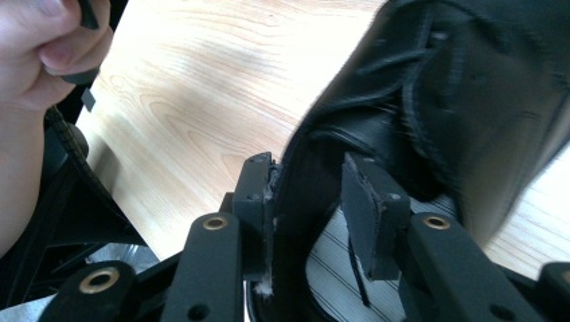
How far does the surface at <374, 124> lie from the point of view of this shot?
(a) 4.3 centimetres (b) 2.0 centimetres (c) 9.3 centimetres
(c) 9.3 centimetres
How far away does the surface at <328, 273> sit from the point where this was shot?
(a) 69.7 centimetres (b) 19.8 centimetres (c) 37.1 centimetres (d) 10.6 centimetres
(b) 19.8 centimetres
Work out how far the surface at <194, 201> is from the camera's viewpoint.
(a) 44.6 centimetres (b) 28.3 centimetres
(b) 28.3 centimetres
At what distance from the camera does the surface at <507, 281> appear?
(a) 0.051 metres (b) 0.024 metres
(a) 0.051 metres
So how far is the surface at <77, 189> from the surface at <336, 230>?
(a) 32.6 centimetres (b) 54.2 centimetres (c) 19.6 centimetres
(a) 32.6 centimetres
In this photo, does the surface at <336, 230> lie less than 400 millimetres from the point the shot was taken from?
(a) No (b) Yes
(b) Yes
